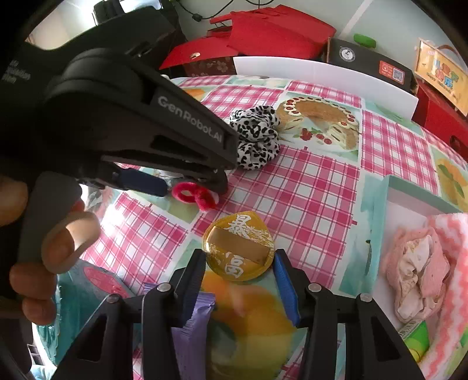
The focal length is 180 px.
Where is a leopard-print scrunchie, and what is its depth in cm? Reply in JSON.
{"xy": [257, 137], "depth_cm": 14.9}
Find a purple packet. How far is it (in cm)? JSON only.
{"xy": [193, 330], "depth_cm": 9.4}
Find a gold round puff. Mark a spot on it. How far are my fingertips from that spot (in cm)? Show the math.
Where the fingertips would meet: at (238, 255), depth ≈ 12.9 cm
Gold round puff: at (238, 248), depth ≈ 11.8 cm
Ahead = object depth − fingertip depth = 11.8 − 12.9 = -1.1 cm
Right of the fingertips ≈ 0.0 cm
Down from the fingertips ≈ -0.8 cm
Distance = √(ahead² + right² + down²) = √((-1.1)² + 0.0² + (-0.8)²) = 1.4 cm
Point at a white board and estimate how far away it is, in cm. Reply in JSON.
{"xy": [322, 76], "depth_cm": 24.6}
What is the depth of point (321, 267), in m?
0.11
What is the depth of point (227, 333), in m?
0.10
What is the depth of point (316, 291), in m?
0.07
